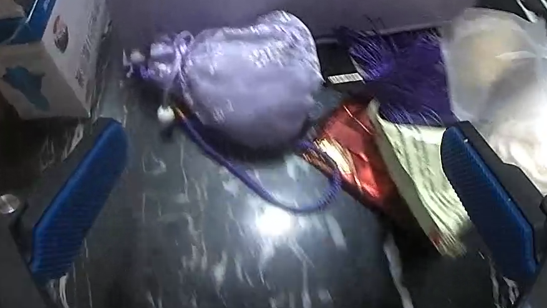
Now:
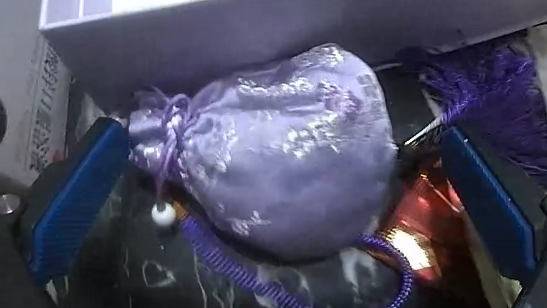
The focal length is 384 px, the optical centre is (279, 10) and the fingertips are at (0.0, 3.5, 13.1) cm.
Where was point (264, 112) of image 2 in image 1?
[238, 41]
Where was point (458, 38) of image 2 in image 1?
[381, 26]
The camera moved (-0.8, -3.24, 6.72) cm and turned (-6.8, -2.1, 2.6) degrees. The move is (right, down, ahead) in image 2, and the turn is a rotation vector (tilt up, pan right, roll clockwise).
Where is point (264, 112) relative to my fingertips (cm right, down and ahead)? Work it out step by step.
In image 1: (238, 41)
Lens distortion: small
With the camera's turn undone = (238, 41) rotated by (6.8, 2.1, -2.6) degrees = (253, -3)
Disparity in y = -3 - 112 = -115 px
Pixels from centre = -3 - 10 = -13 px
Depth = (focal length * move down - pixels from centre * move ahead) / disparity = (384 * (-3.24) - (-13) * 6.72) / (-115) = (-1244.16 - (-87.36)) / (-115) = -1156.8 / (-115) = 10.1 cm
Right of the camera = (x - centre x) * depth / focal length = (264 - 279) * 10.1 / 384 = -0.4 cm
Down from the camera = (y - centre y) * depth / focal length = (112 - 10) * 10.1 / 384 = 2.7 cm
Offset = (right, down, depth) - fingertips = (-0.4, 2.7, 10.1) - (0.0, 3.5, 13.1) = (-0.4, -0.8, -3.0) cm
Between the fingers? maybe
